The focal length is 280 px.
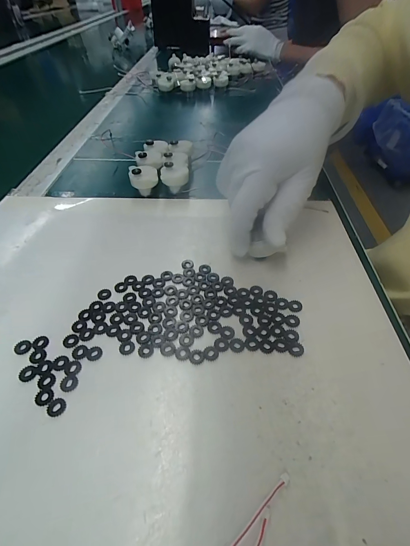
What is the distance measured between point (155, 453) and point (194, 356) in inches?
2.40

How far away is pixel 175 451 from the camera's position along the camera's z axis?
15.6 centimetres

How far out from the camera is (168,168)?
0.321 metres

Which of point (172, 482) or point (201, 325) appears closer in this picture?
point (172, 482)

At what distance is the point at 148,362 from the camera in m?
0.191

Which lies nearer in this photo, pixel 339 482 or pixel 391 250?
pixel 339 482

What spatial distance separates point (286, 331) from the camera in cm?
20.5

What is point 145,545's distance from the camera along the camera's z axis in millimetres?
130

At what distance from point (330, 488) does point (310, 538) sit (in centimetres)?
2.4

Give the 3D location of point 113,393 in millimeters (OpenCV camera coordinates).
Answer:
(-58, 77, 178)

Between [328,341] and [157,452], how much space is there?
5.23 inches

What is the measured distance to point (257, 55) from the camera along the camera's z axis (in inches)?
32.58

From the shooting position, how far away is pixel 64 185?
346 millimetres

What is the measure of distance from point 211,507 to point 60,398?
108mm

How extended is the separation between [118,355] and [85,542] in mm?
94

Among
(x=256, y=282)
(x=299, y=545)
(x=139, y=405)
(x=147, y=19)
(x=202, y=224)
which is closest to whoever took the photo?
(x=299, y=545)

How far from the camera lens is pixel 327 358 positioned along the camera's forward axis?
19.1cm

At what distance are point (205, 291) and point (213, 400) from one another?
0.086m

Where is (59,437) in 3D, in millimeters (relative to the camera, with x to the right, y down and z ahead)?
(-84, 95, 160)

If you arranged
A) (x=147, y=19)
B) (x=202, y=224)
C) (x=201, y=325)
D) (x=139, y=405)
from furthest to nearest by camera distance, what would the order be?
(x=147, y=19) > (x=202, y=224) > (x=201, y=325) > (x=139, y=405)

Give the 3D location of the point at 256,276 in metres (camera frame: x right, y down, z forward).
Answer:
(0.046, 0.003, 0.245)

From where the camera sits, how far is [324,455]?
15.4 cm
